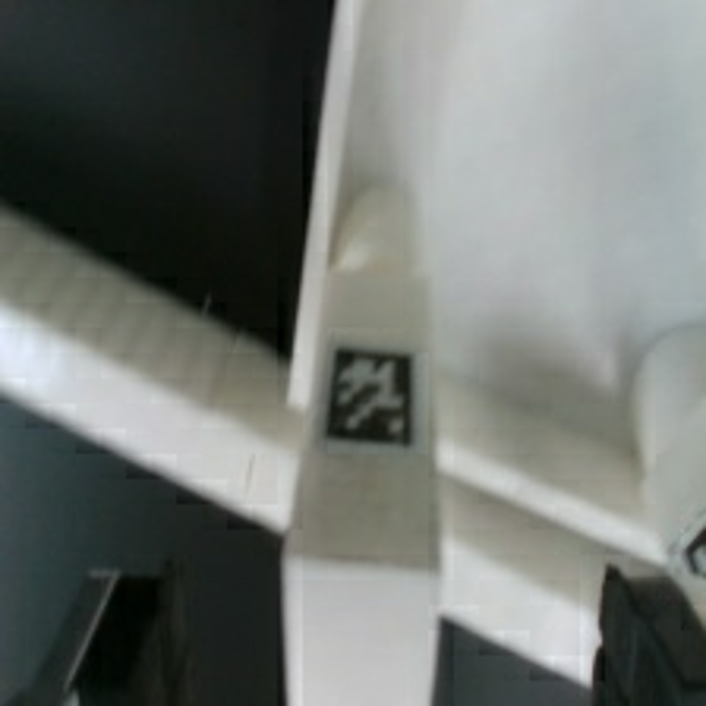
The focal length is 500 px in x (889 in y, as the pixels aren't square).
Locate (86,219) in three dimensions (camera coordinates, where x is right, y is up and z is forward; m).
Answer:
(-0.102, 0.027, 0.188)

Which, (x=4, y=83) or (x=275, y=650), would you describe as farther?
(x=275, y=650)

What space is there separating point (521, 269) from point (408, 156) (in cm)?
4.7

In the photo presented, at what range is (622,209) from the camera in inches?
6.58

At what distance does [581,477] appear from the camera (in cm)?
18.1

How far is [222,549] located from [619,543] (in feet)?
0.543

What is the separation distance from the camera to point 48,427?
0.220 metres

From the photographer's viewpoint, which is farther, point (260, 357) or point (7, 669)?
point (7, 669)

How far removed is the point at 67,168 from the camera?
18.3cm

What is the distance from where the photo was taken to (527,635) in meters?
0.191

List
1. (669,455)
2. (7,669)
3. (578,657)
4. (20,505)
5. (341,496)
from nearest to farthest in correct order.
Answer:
(341,496)
(669,455)
(578,657)
(20,505)
(7,669)

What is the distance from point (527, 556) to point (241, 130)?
0.136 metres

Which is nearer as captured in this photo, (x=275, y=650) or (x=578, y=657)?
(x=578, y=657)

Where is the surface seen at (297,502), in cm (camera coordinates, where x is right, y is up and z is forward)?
(-1.2, -1.8, 10.1)

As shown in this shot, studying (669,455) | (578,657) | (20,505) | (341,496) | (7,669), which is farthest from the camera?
(7,669)

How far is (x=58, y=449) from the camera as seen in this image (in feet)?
0.731

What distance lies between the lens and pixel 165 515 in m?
0.229

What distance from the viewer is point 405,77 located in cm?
16.0

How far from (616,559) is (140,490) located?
201mm

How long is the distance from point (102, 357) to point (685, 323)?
0.204m

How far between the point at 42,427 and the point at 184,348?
0.085 m

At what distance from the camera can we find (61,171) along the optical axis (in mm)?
183

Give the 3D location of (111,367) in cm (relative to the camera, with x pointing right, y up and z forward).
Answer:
(-8.4, -0.4, 17.1)
